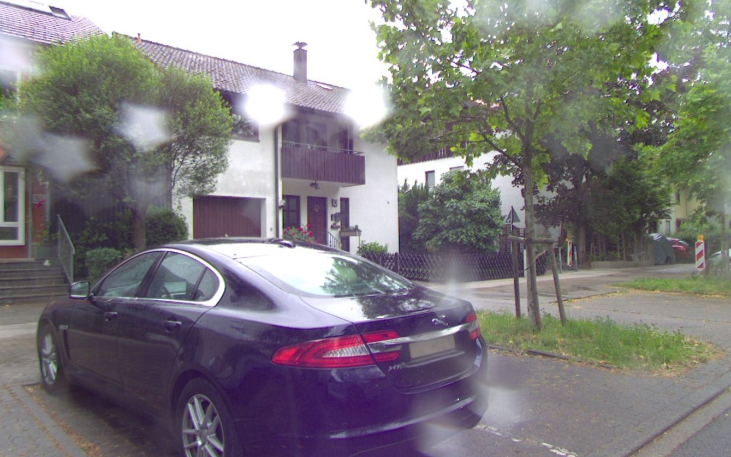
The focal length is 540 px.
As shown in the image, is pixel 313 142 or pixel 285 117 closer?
pixel 285 117

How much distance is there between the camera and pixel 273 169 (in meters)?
17.2

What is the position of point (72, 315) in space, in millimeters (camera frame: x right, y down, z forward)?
(-2515, 722, 4522)

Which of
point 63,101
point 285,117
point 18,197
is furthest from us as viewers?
point 285,117

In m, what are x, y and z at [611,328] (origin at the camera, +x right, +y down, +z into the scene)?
(3.44, 1.35, 7.81)

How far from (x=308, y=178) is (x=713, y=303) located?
38.7 feet

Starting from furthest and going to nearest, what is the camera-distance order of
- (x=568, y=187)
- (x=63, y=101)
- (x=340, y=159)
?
(x=568, y=187)
(x=340, y=159)
(x=63, y=101)

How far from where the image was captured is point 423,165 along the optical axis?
34.8 m

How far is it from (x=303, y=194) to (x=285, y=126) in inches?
96.2

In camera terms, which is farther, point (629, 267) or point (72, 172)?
point (629, 267)

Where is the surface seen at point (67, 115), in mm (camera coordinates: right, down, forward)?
(-5556, -2032, 9828)

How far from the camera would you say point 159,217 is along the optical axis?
13.1 meters

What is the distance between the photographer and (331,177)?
737 inches

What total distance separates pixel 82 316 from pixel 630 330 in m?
6.92

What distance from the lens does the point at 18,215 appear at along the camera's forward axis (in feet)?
46.8

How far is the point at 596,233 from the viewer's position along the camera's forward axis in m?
25.4

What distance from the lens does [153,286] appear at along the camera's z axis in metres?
4.01

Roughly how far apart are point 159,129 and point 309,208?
914 cm

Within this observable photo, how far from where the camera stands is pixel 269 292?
4576mm

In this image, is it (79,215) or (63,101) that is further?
(79,215)

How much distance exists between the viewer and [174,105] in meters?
12.1

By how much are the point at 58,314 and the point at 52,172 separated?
6.47 metres

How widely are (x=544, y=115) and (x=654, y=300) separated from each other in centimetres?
684
